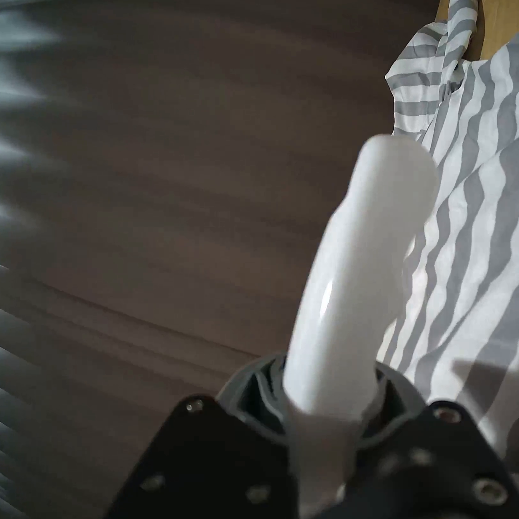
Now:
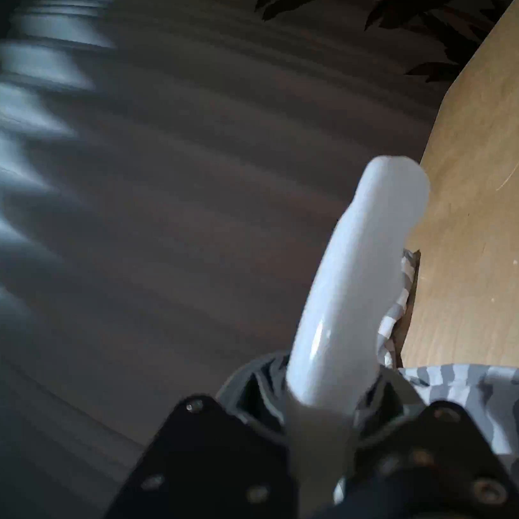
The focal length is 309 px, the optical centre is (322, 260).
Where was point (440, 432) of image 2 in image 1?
on the gripper
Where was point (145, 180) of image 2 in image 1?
[141, 61]
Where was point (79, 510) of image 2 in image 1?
[122, 414]
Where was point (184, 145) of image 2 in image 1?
[178, 17]
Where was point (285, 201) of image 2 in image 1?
[293, 60]
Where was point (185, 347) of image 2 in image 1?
[209, 229]
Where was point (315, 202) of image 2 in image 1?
[326, 58]
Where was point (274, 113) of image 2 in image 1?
out of view
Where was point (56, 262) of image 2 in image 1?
[63, 165]
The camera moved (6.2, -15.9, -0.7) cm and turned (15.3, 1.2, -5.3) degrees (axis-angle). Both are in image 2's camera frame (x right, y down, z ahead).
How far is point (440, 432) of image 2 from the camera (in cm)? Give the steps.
In image 1: it moves with the camera, so can't triangulate
Depth ≈ 6.9 cm
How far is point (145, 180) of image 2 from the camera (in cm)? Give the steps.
In image 1: (141, 61)
Lens distortion: too large to triangulate
Depth ≈ 101.5 cm
